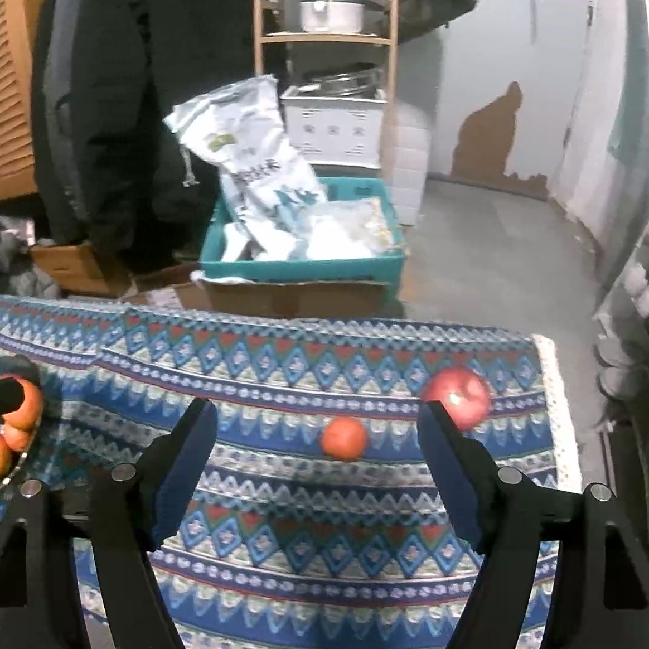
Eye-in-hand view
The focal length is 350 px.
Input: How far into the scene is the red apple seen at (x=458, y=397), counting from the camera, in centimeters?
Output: 31 centimeters.
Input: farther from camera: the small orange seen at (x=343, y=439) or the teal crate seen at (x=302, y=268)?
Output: The teal crate, I'd say.
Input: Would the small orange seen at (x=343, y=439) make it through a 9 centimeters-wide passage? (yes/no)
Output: yes
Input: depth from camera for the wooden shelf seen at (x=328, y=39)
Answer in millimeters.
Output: The wooden shelf seen at (x=328, y=39) sits about 554 millimeters away.
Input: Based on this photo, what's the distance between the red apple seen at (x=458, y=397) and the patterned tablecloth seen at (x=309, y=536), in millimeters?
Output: Straight line: 199 millimeters.
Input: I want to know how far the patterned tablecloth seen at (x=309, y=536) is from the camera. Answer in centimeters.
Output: About 29 centimeters.
